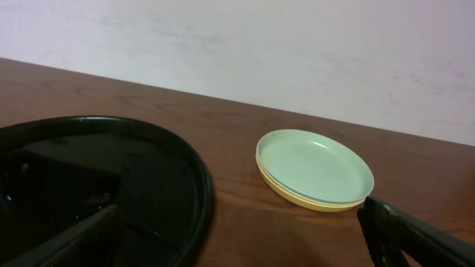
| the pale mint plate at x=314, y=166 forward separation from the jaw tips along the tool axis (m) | 0.28 |
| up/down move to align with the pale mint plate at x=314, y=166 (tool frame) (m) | down: 0.15 |
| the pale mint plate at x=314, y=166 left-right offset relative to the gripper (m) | right: 0.13 |
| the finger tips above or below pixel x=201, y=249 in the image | above |
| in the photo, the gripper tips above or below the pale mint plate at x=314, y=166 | below |
